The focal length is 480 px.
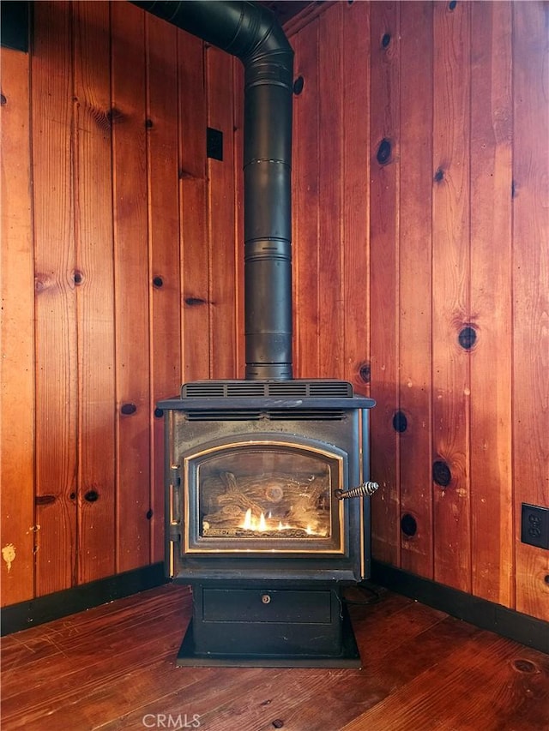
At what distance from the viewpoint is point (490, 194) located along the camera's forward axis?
1.49 m

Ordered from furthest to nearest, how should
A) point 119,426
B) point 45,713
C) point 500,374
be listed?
point 119,426
point 500,374
point 45,713

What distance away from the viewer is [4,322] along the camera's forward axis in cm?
151

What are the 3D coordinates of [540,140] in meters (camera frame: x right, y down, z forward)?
(0.77, -0.65, 1.38)

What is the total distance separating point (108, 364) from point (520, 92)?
1.59 m

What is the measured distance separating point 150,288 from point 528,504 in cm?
148

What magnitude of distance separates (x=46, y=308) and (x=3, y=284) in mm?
144

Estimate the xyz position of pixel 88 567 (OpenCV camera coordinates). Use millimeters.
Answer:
(-651, 709, 1675)

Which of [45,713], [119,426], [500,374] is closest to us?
[45,713]

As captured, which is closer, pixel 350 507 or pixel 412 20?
pixel 350 507

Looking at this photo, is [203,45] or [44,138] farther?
[203,45]

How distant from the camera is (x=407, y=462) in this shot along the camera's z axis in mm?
1717

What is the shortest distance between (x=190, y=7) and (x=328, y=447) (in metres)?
1.33

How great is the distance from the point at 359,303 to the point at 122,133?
3.57 ft

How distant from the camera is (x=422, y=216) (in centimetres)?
166

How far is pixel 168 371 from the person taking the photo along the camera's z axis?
1.88 m

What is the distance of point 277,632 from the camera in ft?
4.53

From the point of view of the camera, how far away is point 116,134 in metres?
1.75

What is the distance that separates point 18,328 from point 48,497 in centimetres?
57

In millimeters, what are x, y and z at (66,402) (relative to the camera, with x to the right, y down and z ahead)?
(-711, 126, 1634)

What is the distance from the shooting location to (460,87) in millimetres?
1551

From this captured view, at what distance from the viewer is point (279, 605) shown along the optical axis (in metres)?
1.38
